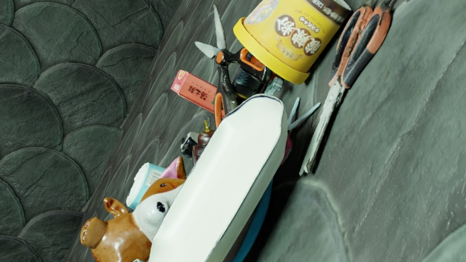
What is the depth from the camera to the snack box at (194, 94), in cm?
107.6
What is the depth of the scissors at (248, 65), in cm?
90.8
